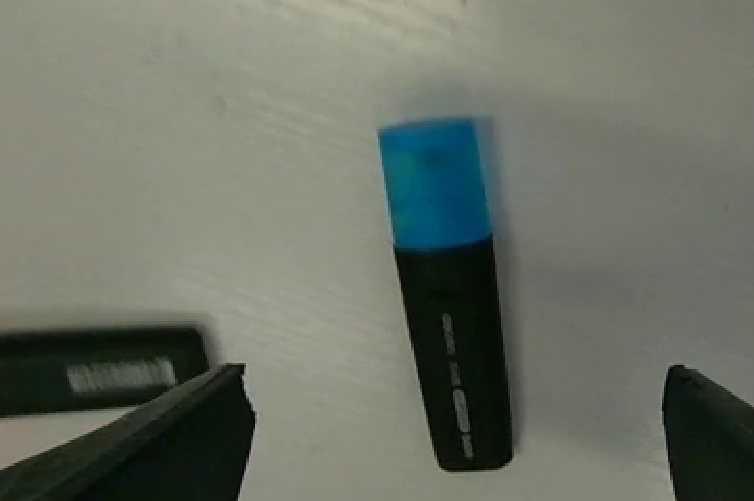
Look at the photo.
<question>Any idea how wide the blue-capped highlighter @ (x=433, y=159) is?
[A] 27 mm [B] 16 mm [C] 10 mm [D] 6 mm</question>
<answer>A</answer>
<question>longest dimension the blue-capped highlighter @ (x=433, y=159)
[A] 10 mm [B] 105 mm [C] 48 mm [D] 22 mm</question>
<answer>B</answer>
